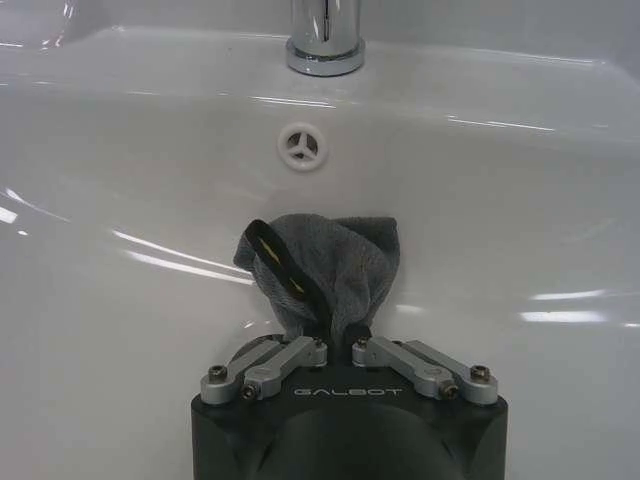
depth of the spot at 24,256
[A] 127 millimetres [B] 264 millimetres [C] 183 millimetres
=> [B]
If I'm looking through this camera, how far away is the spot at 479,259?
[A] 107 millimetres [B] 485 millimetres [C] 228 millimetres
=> [C]
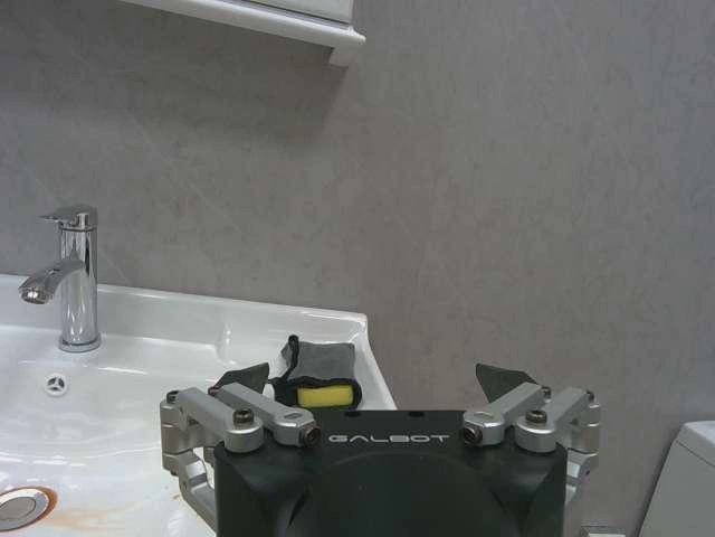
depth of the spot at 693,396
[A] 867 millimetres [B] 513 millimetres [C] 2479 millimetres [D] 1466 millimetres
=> [A]
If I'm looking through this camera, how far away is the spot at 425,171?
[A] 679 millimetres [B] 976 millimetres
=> [A]
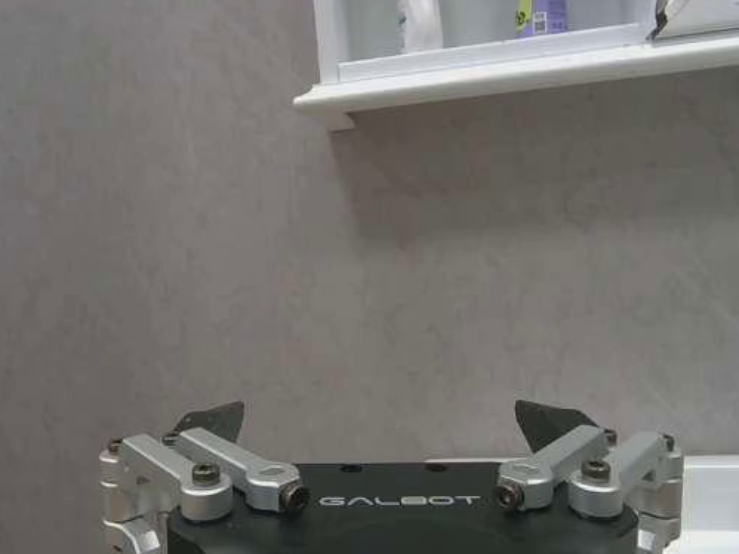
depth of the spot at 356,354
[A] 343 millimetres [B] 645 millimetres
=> [B]
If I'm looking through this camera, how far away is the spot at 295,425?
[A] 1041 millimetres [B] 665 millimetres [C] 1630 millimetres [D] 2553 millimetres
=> [B]
